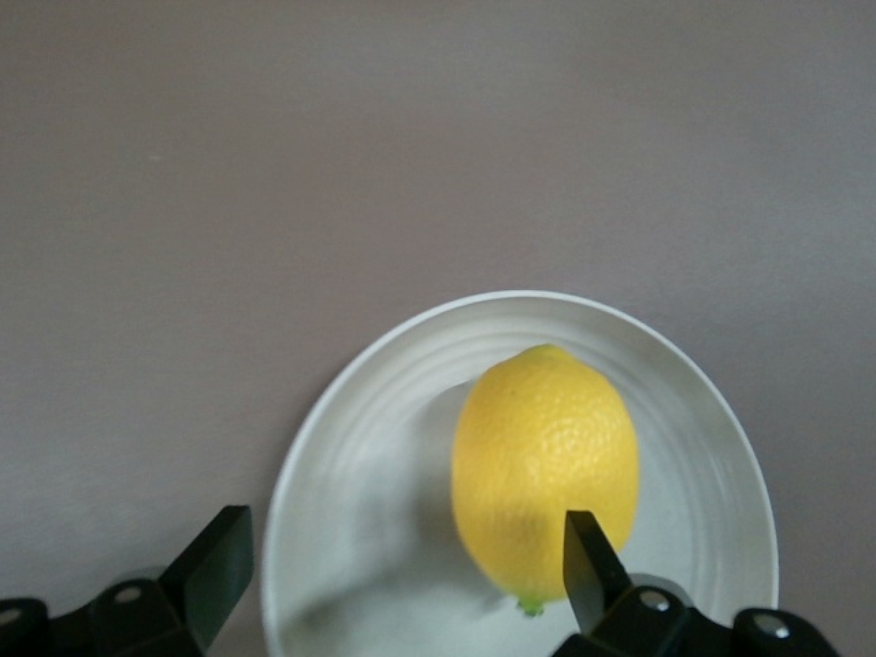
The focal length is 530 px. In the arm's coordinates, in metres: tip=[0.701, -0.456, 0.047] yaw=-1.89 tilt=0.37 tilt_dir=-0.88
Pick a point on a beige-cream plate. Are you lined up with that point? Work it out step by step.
Beige-cream plate: at (356, 464)
Spot straight below the gripper: (395, 520)
Offset right in the image: about -0.015 m
Offset up in the image: about 0.020 m
Image right, in the arm's axes = (cos(yaw), sin(yaw)) = (cos(-1.89), sin(-1.89)) = (-0.314, -0.949)
Image up, in the arm's axes = (-sin(yaw), cos(yaw)) = (0.949, -0.314)
Move = offset right * image right + offset up * image up = -0.015 * (-0.314, -0.949) + 0.020 * (0.949, -0.314) = (0.024, 0.008) m
New position = tip + move = (0.701, -0.456) + (0.024, 0.008) = (0.725, -0.448) m
Length of the move = sqrt(0.024^2 + 0.008^2) = 0.025 m
Lined up (within 0.02 m)? 0.025 >= 0.02, so no
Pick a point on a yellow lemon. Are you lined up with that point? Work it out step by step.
Yellow lemon: at (546, 464)
Spot straight below the gripper: (395, 520)
Offset right in the image: about 0.040 m
Offset up in the image: about 0.020 m
Image right, in the arm's axes = (cos(yaw), sin(yaw)) = (cos(-1.89), sin(-1.89)) = (-0.314, -0.949)
Image up, in the arm's axes = (-sin(yaw), cos(yaw)) = (0.949, -0.314)
Move = offset right * image right + offset up * image up = 0.040 * (-0.314, -0.949) + 0.020 * (0.949, -0.314) = (0.006, -0.044) m
New position = tip + move = (0.701, -0.456) + (0.006, -0.044) = (0.707, -0.500) m
Length of the move = sqrt(0.006^2 + (-0.044)^2) = 0.044 m
Lined up (within 0.02 m)? 0.044 >= 0.02, so no
